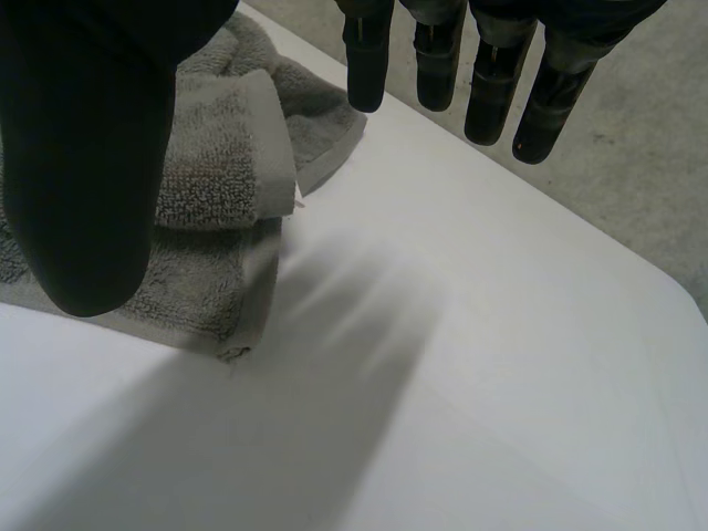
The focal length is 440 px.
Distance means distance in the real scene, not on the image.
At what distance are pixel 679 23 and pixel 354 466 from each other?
0.672 m

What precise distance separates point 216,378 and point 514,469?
152 mm

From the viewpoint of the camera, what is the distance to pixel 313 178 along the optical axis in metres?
0.354

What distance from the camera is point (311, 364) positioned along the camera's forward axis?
8.19 inches

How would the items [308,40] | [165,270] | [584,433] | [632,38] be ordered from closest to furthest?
1. [165,270]
2. [584,433]
3. [632,38]
4. [308,40]

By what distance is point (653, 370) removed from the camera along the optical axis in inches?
14.73

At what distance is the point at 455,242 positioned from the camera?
383 millimetres

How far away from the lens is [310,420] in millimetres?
185

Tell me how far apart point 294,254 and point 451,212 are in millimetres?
220

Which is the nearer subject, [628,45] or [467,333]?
[467,333]

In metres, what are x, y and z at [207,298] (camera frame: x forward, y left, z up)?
(0.202, 0.066, -0.017)

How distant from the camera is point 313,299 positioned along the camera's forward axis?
0.245 meters

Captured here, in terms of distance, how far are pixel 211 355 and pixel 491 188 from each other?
47.7 cm

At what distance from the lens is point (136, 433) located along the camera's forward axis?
15.1cm

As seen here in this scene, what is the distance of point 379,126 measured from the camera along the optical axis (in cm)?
55.8

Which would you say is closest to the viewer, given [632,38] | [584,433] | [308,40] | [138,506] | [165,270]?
[138,506]

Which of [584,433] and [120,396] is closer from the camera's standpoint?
[120,396]

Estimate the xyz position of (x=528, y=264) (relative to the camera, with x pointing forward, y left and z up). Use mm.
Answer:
(422, -173, -3)

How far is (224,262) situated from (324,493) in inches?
4.58

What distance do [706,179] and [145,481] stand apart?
2.435 feet

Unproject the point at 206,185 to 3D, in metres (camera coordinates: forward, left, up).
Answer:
(0.203, 0.067, 0.036)

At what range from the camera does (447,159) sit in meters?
0.585

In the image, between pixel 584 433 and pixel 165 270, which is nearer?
pixel 165 270
